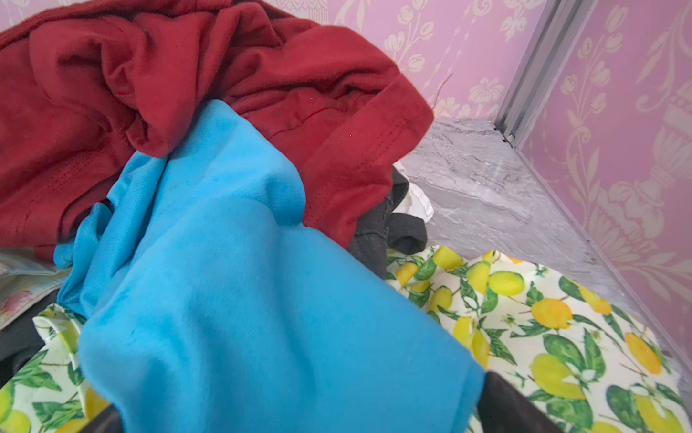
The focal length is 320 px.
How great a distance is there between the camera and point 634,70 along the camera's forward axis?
0.356 meters

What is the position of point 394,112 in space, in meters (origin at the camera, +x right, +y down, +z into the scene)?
(0.025, -0.052, 0.174)

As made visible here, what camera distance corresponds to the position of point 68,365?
170 millimetres

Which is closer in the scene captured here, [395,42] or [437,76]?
[395,42]

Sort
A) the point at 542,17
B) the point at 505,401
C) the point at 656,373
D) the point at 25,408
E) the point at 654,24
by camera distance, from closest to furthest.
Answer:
the point at 505,401 → the point at 25,408 → the point at 656,373 → the point at 654,24 → the point at 542,17

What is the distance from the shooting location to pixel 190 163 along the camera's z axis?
0.174 meters

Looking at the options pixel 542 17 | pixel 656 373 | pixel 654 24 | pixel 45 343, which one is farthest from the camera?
pixel 542 17

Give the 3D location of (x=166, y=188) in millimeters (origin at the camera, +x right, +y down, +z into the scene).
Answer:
(-105, -16, 178)

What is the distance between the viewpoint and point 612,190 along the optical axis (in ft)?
1.252

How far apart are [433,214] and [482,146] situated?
160 mm

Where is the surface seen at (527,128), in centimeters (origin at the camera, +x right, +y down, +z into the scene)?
(26.4, -12.2, 50.1)

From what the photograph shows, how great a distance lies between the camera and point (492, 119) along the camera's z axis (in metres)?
0.530

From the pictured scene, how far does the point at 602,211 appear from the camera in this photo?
39.3 cm

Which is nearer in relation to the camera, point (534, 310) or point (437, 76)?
point (534, 310)

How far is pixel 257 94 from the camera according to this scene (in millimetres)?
205

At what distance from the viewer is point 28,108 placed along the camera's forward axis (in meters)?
0.182

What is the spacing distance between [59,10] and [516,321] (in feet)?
1.128

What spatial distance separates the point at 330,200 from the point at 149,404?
118mm

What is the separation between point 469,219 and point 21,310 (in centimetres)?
36.2

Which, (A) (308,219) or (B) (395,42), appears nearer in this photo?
(A) (308,219)

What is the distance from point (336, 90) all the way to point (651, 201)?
0.334 meters

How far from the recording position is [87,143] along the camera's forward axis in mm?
196

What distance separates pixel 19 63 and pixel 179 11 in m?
0.104
